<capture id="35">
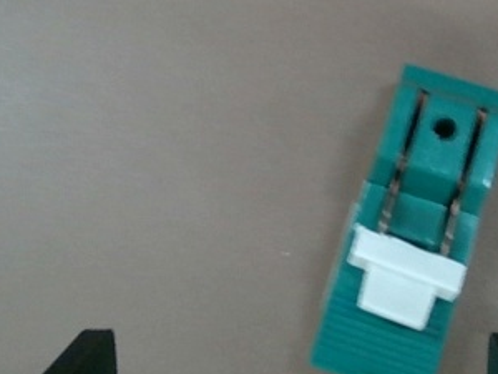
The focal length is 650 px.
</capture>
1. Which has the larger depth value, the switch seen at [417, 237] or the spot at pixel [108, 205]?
The spot at pixel [108, 205].
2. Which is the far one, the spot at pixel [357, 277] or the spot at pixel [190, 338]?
The spot at pixel [190, 338].
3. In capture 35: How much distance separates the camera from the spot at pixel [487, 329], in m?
0.25 m.
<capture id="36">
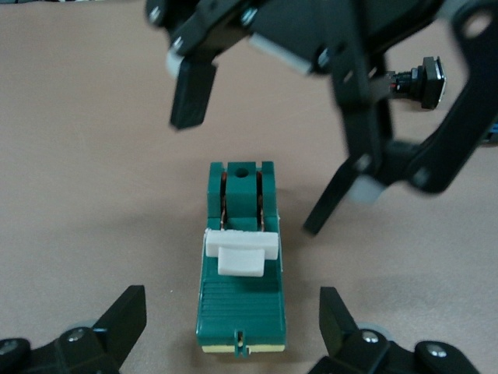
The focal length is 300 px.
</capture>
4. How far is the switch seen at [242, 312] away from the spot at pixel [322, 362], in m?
0.06 m.
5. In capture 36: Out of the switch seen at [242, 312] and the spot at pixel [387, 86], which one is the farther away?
The switch seen at [242, 312].
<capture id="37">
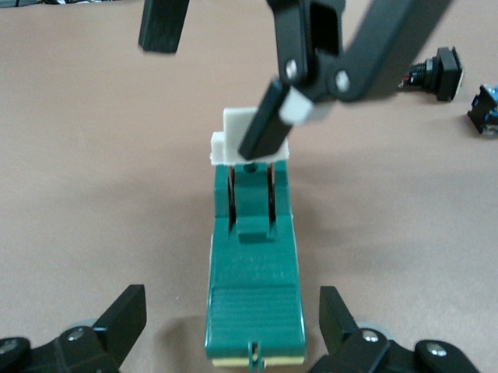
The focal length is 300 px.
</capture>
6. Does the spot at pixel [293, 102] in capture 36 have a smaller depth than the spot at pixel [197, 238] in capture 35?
Nope.
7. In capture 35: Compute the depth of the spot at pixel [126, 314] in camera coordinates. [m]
0.27 m.
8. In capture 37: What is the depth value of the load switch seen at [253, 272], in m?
0.14 m.
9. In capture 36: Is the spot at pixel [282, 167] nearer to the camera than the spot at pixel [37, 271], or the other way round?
The spot at pixel [37, 271].
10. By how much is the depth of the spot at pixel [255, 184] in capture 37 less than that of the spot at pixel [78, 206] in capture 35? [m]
0.12 m.
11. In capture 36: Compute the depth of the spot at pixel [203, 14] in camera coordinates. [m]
0.13 m.
